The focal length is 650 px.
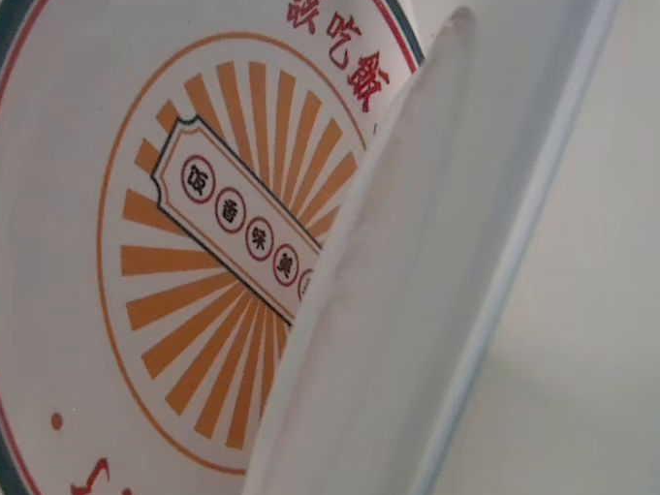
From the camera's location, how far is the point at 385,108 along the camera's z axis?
0.708 feet

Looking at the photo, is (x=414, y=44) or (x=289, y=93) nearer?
(x=289, y=93)

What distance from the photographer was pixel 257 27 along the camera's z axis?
0.181 meters

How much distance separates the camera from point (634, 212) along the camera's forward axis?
8.86 inches

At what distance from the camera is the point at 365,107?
0.211 m

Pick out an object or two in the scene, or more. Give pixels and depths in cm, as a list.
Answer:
- orange sunburst plate [110, 257]: 14.3 cm

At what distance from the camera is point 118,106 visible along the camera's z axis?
14.7 centimetres

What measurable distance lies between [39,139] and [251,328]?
72 millimetres

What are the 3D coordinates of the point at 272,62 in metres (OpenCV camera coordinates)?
(-0.018, -0.046, 0.185)

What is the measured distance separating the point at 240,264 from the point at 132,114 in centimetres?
4.6

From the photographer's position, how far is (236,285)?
6.75 inches

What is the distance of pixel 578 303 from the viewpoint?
240 millimetres

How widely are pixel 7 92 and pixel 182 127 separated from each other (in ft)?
0.146

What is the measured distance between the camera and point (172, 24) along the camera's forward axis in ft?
0.525

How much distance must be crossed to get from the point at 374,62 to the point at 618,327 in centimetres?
11.5

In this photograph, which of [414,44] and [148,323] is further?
[414,44]

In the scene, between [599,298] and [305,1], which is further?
[599,298]

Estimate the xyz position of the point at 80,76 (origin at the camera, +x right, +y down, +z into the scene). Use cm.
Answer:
(-5.6, -3.5, 14.0)
